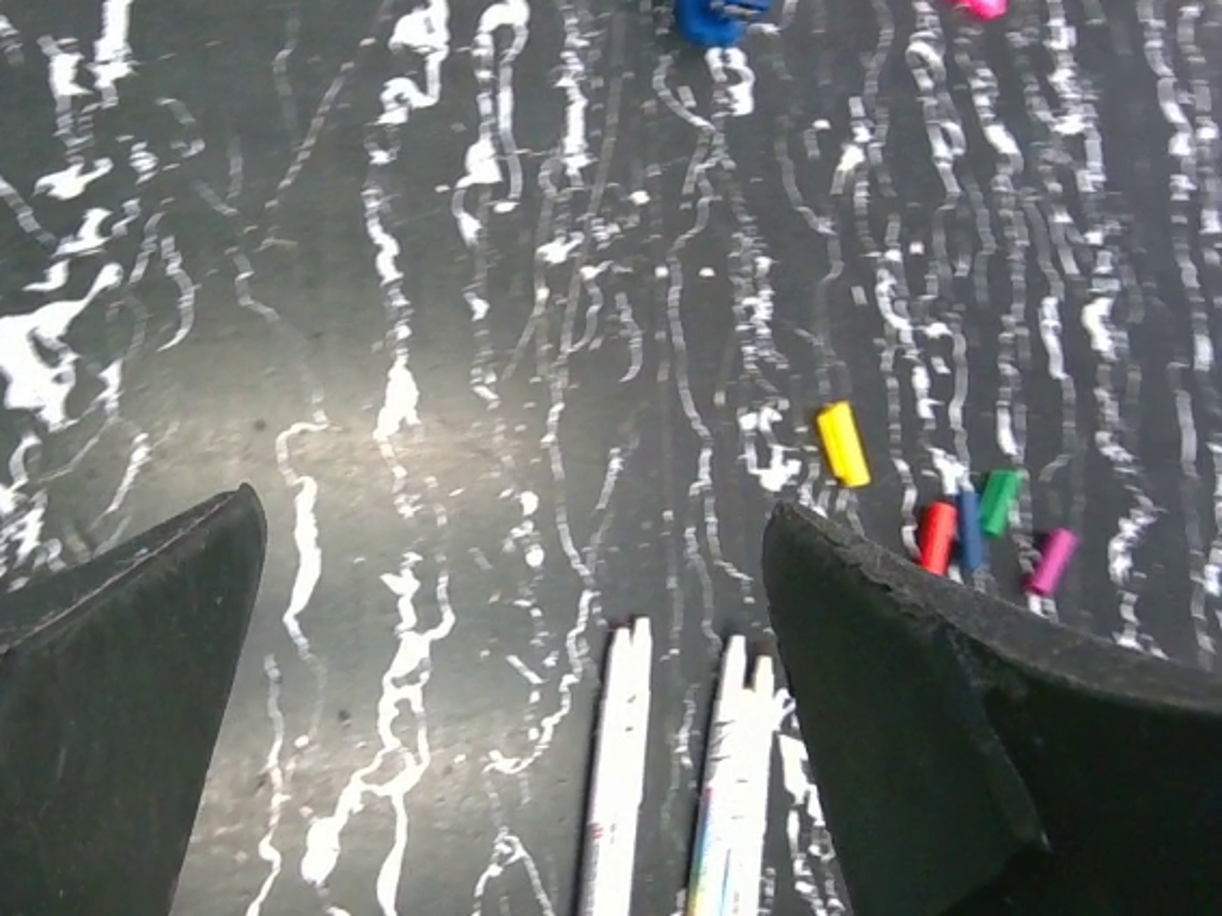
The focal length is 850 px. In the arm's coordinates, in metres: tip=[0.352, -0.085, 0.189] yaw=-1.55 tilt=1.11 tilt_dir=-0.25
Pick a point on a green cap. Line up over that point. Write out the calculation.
Green cap: pixel (1003, 483)
Going straight down, the gripper lands at: (283, 529)
Error right in the image: about 0.392 m
Error up in the image: about 0.029 m
Image right, in the arm's axes = (cos(yaw), sin(yaw)) = (cos(-1.55), sin(-1.55)) = (0.021, -1.000)
Image up, in the arm's axes = (-sin(yaw), cos(yaw)) = (1.000, 0.021)
Move = error right * image right + error up * image up = 0.392 * (0.021, -1.000) + 0.029 * (1.000, 0.021) = (0.037, -0.391) m
Target = tip + move = (0.352, -0.085) + (0.037, -0.391) = (0.389, -0.476) m
Distance to move = sqrt(0.037^2 + (-0.391)^2) = 0.393 m
Already lined up (within 0.02 m)? 0.393 >= 0.02, so no
